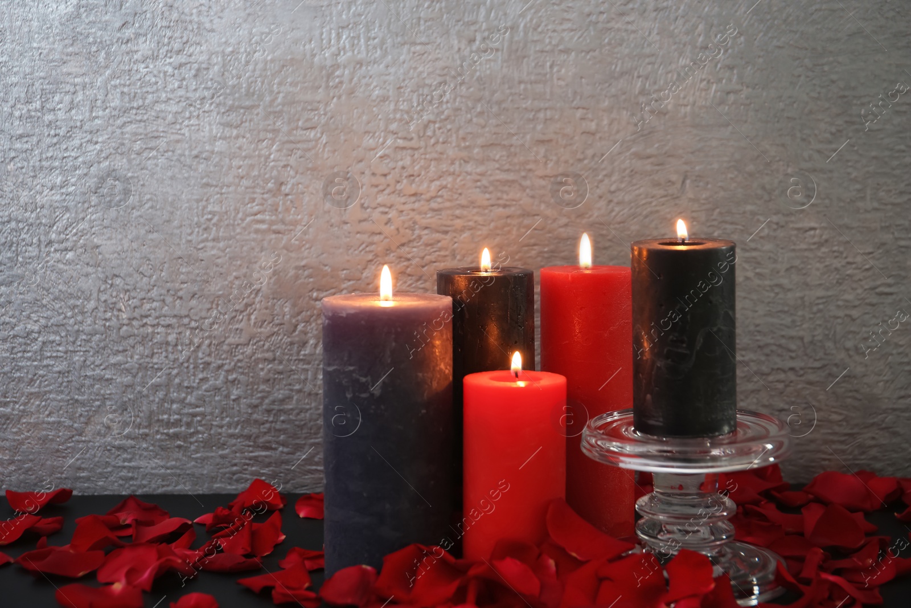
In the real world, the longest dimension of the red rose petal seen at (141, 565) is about 52 mm.
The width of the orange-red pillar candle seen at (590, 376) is 58 mm.
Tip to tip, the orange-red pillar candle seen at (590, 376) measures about 190 mm.
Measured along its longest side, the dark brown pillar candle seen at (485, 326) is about 160 mm.
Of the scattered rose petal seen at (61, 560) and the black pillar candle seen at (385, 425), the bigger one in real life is the black pillar candle.
